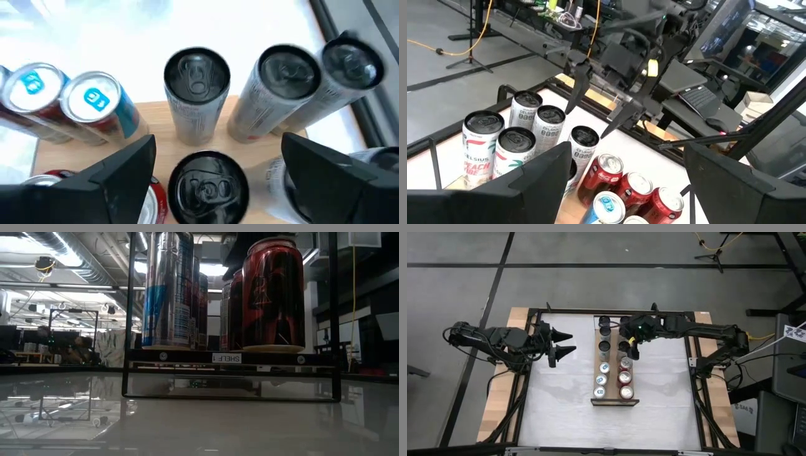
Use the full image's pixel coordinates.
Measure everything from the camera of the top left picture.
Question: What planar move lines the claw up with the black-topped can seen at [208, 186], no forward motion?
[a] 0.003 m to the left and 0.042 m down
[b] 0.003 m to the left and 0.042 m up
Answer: [a]

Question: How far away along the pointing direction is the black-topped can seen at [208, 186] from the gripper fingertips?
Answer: 0.018 m

